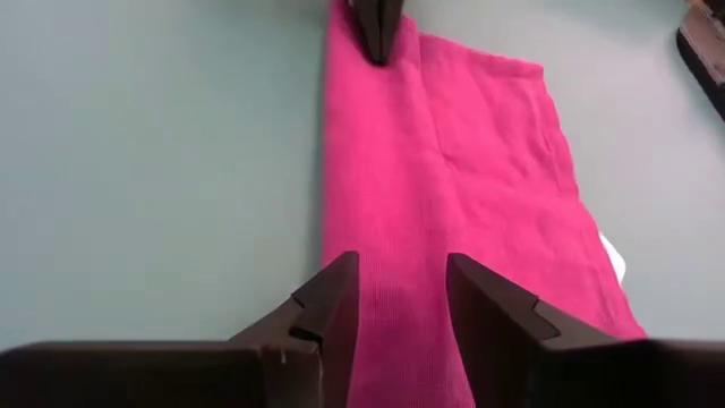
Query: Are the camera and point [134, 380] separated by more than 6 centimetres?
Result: no
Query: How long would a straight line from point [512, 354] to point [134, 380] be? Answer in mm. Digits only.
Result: 59
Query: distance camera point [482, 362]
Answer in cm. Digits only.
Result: 8
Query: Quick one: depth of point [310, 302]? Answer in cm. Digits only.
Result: 7
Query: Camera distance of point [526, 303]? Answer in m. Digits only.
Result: 0.07
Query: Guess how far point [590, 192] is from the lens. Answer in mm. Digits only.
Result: 264
